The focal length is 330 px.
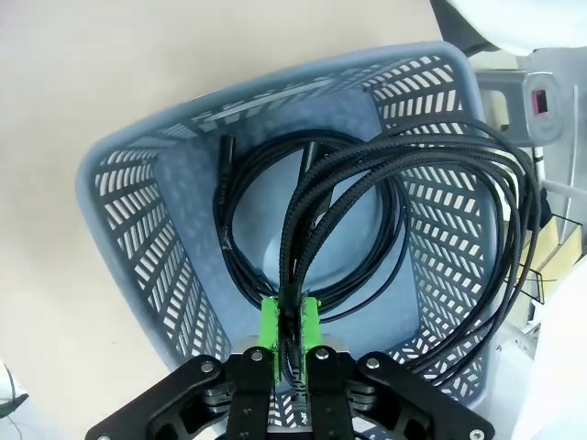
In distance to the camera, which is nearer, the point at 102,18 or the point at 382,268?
the point at 102,18

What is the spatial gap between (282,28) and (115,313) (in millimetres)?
302

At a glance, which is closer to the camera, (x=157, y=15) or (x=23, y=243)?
(x=157, y=15)

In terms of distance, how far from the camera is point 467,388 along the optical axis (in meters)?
0.263

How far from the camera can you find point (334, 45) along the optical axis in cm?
25.8

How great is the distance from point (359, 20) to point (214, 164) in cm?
18.4

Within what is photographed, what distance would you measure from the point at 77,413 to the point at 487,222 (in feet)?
1.567

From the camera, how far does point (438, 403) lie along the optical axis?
0.078 metres

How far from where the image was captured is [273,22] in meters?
0.242

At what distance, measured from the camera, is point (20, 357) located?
0.895ft

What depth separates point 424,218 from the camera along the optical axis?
269 mm

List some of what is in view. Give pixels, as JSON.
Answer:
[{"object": "braided black cable", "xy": [492, 168]}, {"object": "coiled black cable", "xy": [248, 229]}]

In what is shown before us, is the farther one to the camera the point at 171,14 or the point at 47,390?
the point at 47,390

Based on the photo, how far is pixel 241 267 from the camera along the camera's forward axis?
0.925 feet

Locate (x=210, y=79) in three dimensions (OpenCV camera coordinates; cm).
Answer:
(-6.7, -12.1, 24.7)

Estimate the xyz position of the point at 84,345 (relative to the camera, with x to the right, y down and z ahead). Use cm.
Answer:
(-21.8, 12.3, 28.6)

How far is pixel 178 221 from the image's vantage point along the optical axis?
266 mm

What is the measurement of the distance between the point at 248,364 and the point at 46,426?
44.9 cm
